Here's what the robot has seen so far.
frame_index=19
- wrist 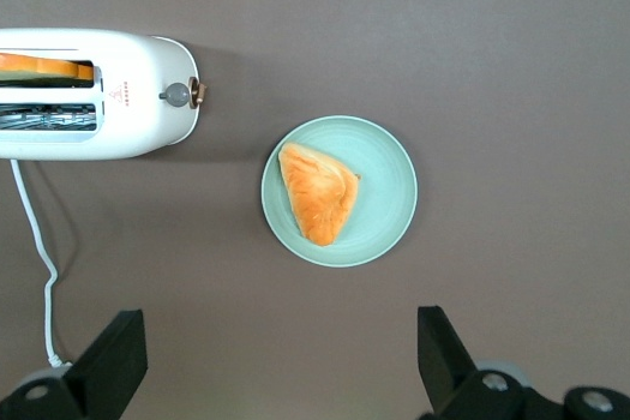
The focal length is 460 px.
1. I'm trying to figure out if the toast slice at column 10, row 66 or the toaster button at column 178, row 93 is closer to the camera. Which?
the toast slice
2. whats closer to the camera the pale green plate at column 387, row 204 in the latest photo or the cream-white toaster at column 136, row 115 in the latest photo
the cream-white toaster
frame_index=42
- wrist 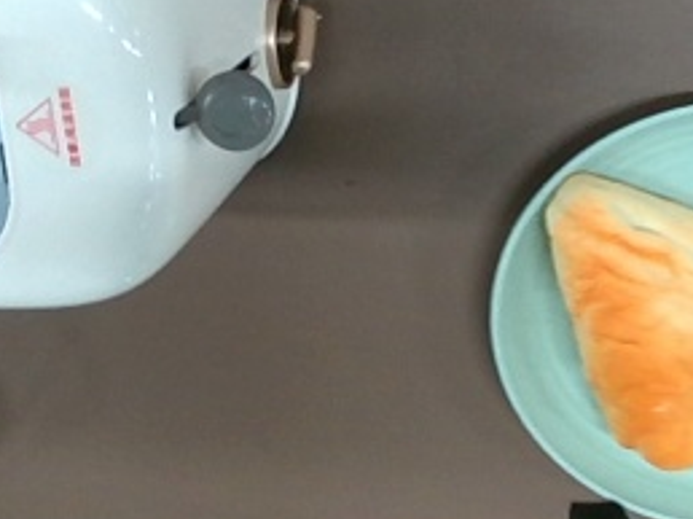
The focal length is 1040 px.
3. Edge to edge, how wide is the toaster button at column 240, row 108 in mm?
approximately 25mm
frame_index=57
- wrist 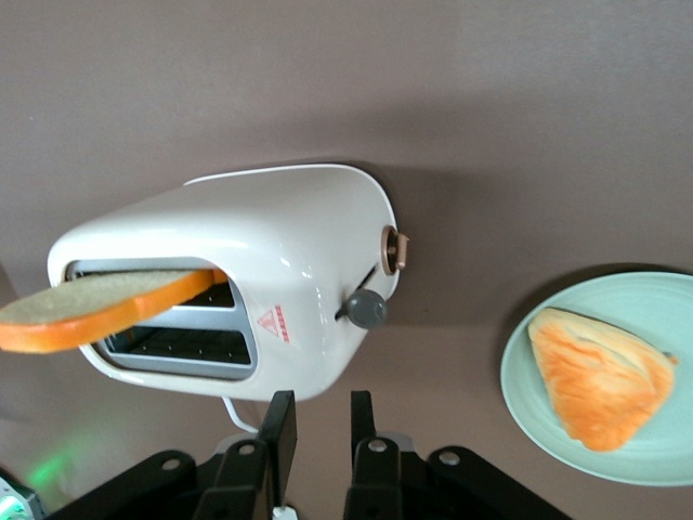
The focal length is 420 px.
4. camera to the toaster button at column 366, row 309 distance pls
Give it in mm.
approximately 235mm
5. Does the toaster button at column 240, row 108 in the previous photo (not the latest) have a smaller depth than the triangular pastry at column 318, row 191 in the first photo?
yes
